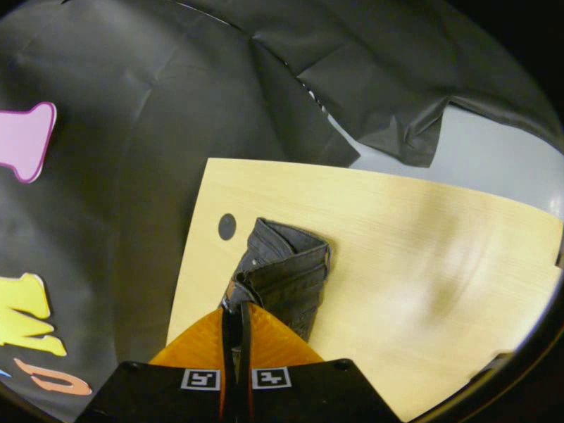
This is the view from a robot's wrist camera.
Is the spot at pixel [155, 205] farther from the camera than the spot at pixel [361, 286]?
yes

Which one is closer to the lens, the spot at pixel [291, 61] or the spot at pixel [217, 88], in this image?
the spot at pixel [217, 88]

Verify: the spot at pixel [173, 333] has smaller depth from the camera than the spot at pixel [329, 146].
yes

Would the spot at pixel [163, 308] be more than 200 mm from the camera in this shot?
yes

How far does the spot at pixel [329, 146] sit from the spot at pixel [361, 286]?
763 mm

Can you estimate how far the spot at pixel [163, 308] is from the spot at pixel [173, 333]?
89 mm

